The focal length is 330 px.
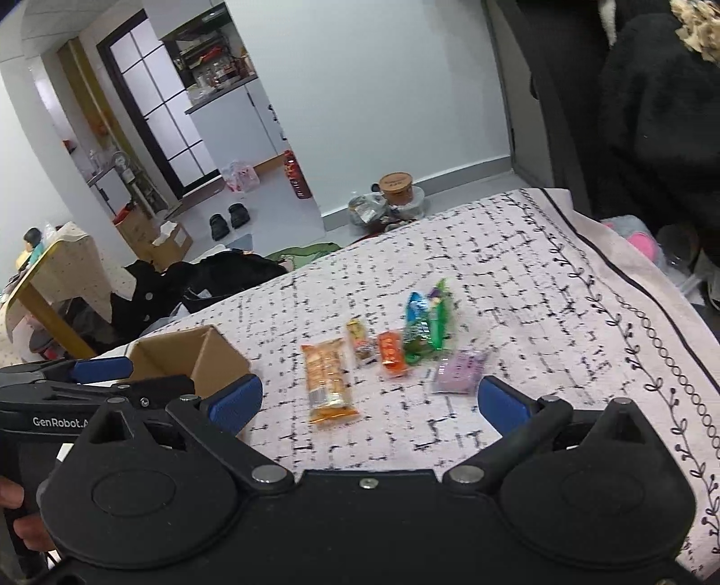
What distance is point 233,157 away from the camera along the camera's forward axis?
2.31m

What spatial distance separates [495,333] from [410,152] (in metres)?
1.23

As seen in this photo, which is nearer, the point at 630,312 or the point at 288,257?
the point at 630,312

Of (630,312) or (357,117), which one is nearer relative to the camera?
(630,312)

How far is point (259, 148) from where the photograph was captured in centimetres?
229.6

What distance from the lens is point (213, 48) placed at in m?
1.99

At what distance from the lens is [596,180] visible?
12.25 inches

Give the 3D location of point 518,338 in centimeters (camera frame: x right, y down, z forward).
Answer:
(14.0, 3.9, 29.3)

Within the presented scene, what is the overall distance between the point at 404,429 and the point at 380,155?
1280mm

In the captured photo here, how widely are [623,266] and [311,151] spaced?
128.2 centimetres

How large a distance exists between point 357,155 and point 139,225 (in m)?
1.42

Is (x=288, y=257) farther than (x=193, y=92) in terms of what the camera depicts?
No

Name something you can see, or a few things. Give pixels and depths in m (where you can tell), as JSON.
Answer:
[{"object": "purple pack", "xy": [458, 373], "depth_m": 0.289}, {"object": "small table", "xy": [49, 278]}, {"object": "box", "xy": [198, 355]}, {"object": "orange pack", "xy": [328, 379], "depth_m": 0.336}]

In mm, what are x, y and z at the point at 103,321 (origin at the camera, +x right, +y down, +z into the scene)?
(-1267, 119, 1233)

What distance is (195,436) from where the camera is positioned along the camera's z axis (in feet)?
0.22

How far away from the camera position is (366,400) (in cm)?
32.8

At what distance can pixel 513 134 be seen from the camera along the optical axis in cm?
127.4

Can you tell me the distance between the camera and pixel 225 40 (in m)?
1.99
